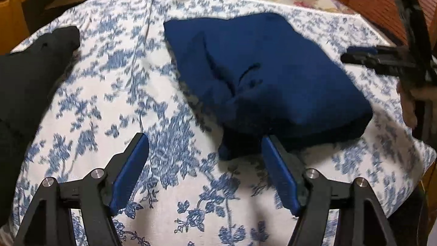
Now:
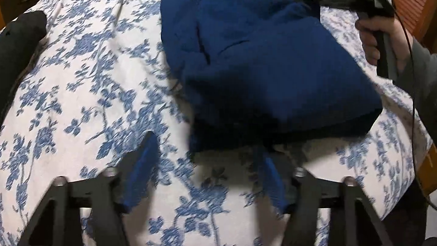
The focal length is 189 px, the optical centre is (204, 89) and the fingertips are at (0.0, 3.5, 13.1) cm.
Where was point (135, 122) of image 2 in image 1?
[168, 126]
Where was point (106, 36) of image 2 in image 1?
[138, 55]
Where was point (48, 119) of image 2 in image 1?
[90, 123]
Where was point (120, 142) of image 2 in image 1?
[154, 141]
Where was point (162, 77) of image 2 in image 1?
[188, 94]
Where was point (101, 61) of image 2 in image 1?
[135, 77]
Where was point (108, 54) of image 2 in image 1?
[141, 71]
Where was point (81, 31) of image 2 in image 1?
[112, 47]
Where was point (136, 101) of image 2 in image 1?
[168, 110]
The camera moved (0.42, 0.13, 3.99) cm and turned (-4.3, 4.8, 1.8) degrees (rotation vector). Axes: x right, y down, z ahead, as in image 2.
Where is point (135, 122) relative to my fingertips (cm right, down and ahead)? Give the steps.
Match in image 1: (168, 126)
Lens distortion: too large to triangulate
Estimated depth: about 13.9 cm
Right of the camera: about -5.4 cm
Down from the camera: about 2.5 cm
From the fingertips = (right, down, depth) - fingertips = (-5.4, 2.5, 13.9) - (0.0, 3.5, 13.1) = (-5.4, -1.0, 0.8) cm
If I closed now, would that point be between the fingertips? no
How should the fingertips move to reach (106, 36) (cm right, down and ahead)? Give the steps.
Match in image 1: (138, 55)
Lens distortion: too large to triangulate
Estimated depth: about 21.0 cm
Right of the camera: about -12.5 cm
Down from the camera: about -6.7 cm
From the fingertips = (right, down, depth) - fingertips = (-12.5, -6.7, 21.0) - (0.0, 3.5, 13.1) = (-12.5, -10.2, 7.9) cm
If I closed now, would that point be between the fingertips? no
